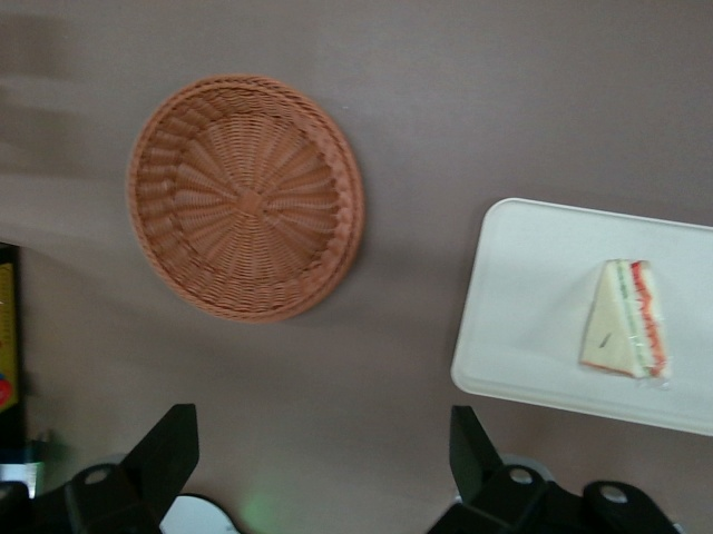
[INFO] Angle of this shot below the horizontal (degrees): 75
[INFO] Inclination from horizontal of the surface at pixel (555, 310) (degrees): 0
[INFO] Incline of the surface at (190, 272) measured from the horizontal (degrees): 54
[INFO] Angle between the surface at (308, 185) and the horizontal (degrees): 0
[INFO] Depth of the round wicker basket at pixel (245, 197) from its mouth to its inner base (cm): 5
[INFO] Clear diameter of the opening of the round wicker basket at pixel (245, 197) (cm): 28
